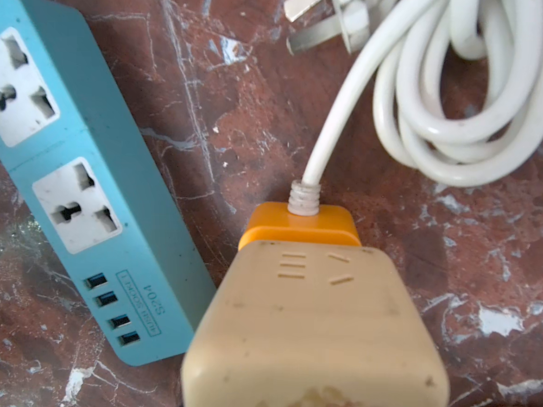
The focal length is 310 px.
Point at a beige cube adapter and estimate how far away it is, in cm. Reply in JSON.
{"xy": [315, 381], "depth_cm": 6.0}
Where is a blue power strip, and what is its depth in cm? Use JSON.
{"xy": [25, 65], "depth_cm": 12.4}
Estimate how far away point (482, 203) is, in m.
0.14
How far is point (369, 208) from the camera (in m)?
0.15
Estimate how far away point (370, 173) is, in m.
0.14
